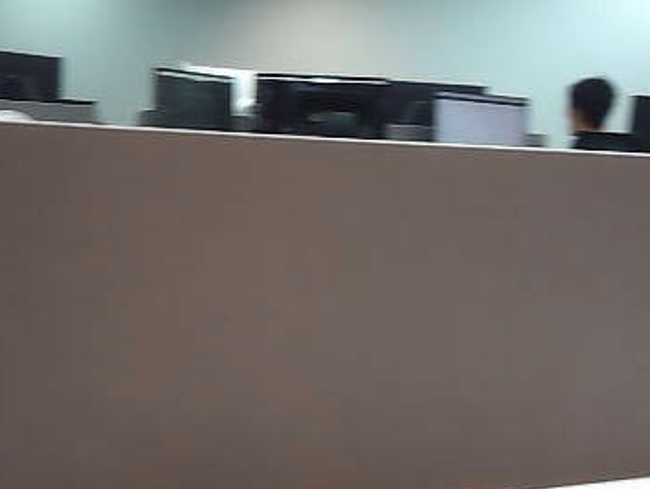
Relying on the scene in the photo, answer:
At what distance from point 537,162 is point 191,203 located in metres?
0.31

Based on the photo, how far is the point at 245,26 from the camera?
202.10 inches

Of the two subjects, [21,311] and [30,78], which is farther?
[30,78]

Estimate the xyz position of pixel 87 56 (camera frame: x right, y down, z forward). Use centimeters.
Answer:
(-144.1, -114.5, 497.6)

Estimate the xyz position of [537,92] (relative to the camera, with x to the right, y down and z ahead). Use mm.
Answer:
(1268, -912, 5227)

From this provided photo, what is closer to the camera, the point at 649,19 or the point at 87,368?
the point at 87,368

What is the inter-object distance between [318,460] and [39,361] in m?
0.26

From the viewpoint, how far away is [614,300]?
813mm

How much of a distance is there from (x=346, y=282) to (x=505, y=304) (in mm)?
162

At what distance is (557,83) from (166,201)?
493.7 centimetres

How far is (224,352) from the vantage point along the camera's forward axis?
0.66m

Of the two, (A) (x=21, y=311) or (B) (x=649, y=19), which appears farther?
(B) (x=649, y=19)

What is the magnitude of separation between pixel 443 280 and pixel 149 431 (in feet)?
0.92

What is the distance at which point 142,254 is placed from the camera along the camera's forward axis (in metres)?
0.61

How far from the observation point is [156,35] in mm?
5049

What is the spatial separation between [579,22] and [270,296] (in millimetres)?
4960

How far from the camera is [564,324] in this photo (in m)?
0.80

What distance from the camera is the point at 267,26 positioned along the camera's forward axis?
202.74 inches

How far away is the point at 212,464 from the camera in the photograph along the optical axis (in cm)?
68.1

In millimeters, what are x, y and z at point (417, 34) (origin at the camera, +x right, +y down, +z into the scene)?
(556, -1278, 5199)

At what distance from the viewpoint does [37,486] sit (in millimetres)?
623
